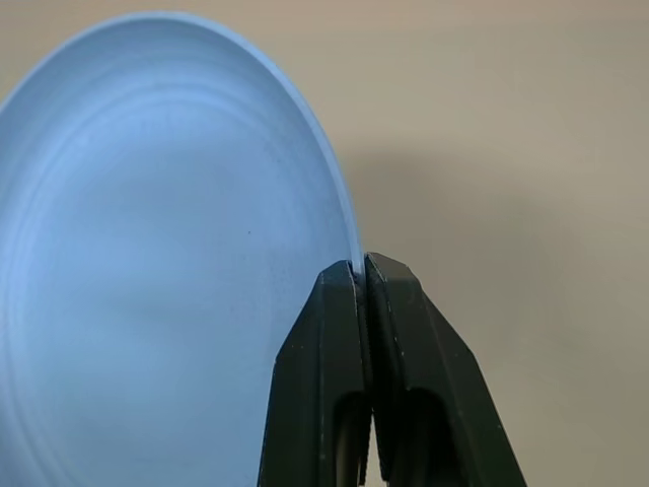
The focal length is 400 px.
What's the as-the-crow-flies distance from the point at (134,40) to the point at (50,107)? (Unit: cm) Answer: 5.0 cm.
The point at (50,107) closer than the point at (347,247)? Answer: No.
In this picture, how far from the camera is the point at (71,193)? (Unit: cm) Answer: 16.8 cm.
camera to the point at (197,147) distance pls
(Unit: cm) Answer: 13.9 cm.
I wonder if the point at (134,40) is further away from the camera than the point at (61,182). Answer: No.
